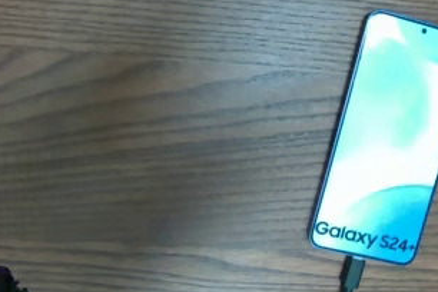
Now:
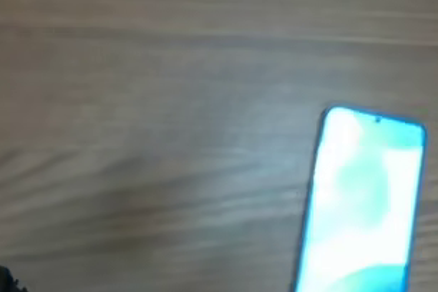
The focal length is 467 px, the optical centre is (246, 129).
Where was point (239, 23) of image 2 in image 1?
out of view
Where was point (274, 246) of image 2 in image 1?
[298, 160]
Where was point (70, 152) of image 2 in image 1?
[80, 52]
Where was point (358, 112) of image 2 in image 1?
[403, 20]
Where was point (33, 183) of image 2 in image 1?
[41, 86]
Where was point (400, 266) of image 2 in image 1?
[427, 187]
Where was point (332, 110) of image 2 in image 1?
[374, 17]
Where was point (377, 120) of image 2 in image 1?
[423, 31]
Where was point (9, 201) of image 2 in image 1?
[16, 104]
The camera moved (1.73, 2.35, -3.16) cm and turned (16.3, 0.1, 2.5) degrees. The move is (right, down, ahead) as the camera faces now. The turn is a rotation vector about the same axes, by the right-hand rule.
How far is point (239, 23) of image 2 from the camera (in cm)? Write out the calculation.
Match in image 1: out of view, so can't triangulate
Estimated depth: about 34.6 cm
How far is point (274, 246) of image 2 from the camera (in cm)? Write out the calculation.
Match in image 1: (298, 160)
Lens distortion: small
Corrected for the turn = (298, 160) rotated by (-16.3, -0.1, -2.5) degrees = (305, 297)
Parallax in y = 297 - 246 = 51 px
Pixels from centre = 297 - 129 = 168 px
Depth = (focal length * move down - pixels from centre * move ahead) / parallax = (467 * 2.35 - 168 * (-3.16)) / 51 = (1097.45 - (-530.88)) / 51 = 1628.33 / 51 = 31.9 cm
